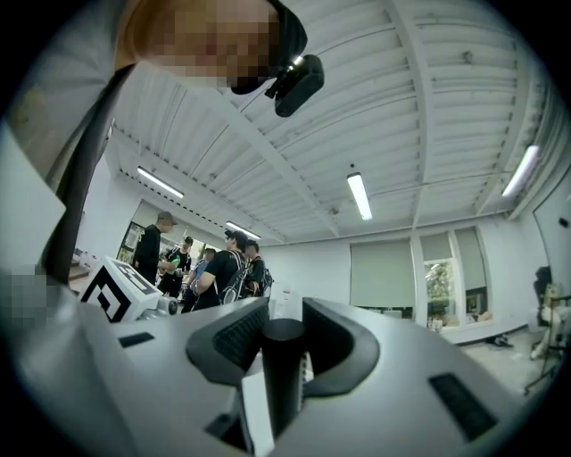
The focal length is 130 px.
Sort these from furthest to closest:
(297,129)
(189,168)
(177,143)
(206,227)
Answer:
(206,227) > (189,168) > (177,143) > (297,129)

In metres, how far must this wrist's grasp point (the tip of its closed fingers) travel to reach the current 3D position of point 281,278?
4.44

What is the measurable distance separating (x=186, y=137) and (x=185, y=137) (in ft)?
0.11

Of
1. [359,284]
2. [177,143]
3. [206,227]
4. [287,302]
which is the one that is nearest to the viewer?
[177,143]

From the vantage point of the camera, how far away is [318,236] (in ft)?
12.80

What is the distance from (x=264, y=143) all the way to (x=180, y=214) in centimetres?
377.9

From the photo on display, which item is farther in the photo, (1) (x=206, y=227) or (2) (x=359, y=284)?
(1) (x=206, y=227)

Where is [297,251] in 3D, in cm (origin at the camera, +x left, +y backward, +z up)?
(-35.3, -438.1, -66.0)

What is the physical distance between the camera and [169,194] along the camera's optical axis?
304.2 centimetres

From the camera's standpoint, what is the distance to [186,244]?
2194 millimetres

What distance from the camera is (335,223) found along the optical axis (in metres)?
3.29

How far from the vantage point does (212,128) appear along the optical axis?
4.726 feet

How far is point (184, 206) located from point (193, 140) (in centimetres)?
276.5

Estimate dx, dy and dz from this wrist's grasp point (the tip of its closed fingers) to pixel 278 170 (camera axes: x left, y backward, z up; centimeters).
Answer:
(10.4, -166.1, 90.2)

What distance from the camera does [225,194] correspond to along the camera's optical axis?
2.82 meters

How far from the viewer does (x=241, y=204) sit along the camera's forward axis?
124.05 inches

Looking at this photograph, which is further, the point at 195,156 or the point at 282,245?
the point at 282,245

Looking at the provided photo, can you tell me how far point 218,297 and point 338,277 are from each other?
10.249 ft

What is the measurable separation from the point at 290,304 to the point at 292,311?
0.25m

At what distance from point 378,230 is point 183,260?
4.24 m

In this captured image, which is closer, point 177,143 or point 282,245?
point 177,143

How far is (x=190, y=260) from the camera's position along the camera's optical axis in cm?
229.0

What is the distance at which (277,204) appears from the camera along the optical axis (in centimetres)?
295.0

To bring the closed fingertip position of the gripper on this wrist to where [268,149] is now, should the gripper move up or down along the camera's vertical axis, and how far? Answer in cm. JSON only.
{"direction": "up", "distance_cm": 111.9}

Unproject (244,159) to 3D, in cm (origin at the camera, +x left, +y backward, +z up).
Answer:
(65.5, -191.1, 112.6)

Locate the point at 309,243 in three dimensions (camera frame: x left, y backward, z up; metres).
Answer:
(-0.713, -4.244, -0.384)

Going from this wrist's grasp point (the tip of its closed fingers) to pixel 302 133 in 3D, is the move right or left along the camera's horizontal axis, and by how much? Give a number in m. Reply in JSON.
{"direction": "right", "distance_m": 0.204}
